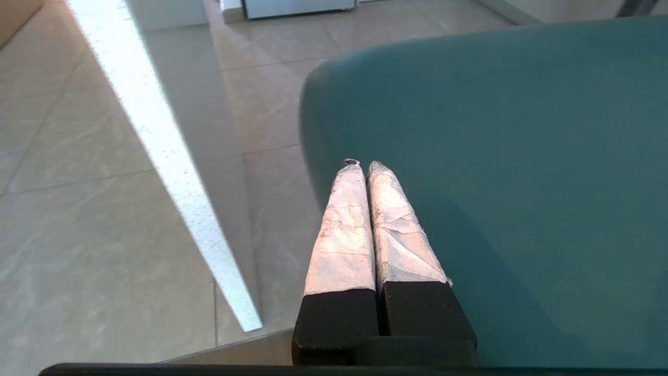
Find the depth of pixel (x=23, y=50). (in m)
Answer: Approximately 1.685m.
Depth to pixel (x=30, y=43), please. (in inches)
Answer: Roughly 68.9in from the viewpoint.
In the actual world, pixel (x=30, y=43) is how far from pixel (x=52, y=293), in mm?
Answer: 1688mm or so.
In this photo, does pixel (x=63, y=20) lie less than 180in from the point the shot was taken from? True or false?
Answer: True
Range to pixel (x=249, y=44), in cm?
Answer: About 177.6cm.
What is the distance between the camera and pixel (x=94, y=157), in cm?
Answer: Looks like 114.2cm.
